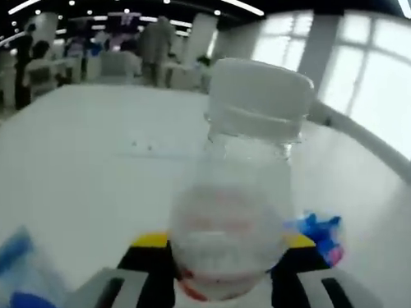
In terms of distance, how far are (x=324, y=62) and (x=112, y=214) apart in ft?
9.92

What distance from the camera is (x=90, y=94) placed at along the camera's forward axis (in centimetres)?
55.8

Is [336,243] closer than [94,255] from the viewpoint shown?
No

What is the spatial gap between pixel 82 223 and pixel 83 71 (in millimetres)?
3956

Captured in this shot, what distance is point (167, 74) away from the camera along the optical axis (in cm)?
254.5

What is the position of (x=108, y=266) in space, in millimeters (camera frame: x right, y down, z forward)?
(-99, 108, 125)

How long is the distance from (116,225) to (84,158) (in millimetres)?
154

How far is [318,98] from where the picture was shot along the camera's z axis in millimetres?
2164

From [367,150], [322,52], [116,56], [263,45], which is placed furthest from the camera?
[263,45]

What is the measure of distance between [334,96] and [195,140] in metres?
2.50

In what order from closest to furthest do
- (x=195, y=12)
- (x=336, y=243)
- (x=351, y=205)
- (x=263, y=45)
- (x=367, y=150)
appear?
1. (x=336, y=243)
2. (x=351, y=205)
3. (x=367, y=150)
4. (x=263, y=45)
5. (x=195, y=12)

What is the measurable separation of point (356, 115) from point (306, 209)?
7.461ft

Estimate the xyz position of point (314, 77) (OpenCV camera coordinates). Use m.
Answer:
(1.700, -1.245, 2.197)

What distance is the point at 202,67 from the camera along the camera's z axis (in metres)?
3.08

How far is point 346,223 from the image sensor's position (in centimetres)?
24.3

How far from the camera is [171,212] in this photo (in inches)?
8.25

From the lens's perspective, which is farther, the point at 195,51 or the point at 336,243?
the point at 195,51

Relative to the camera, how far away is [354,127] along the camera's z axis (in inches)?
64.11

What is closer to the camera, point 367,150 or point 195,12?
point 367,150

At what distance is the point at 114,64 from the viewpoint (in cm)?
166.1

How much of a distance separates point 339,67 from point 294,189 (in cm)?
260.3

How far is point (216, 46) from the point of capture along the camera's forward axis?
4715 mm

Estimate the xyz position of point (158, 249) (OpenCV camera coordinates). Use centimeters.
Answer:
(-2.7, 5.2, 8.4)
